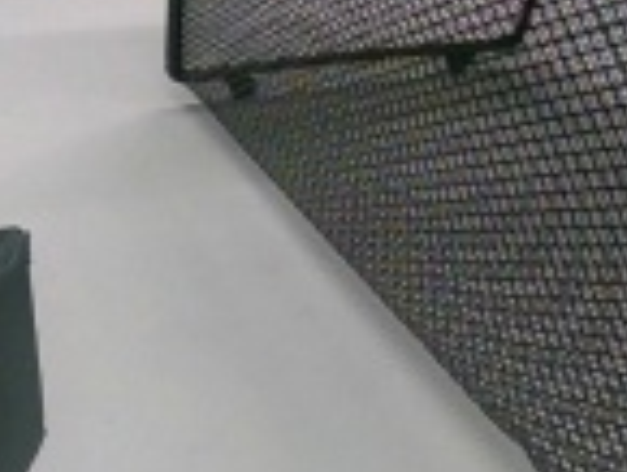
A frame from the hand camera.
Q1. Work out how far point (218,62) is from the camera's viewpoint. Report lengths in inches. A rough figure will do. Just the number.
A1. 14

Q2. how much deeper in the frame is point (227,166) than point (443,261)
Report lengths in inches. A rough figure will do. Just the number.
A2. 2

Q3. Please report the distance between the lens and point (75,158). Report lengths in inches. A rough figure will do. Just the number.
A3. 13

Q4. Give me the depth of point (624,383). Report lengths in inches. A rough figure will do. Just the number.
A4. 10

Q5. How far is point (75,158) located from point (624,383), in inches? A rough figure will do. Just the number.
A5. 8

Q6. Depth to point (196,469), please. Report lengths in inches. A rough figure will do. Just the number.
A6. 8

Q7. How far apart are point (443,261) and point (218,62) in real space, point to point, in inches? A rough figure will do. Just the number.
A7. 5

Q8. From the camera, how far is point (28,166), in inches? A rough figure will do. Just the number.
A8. 13

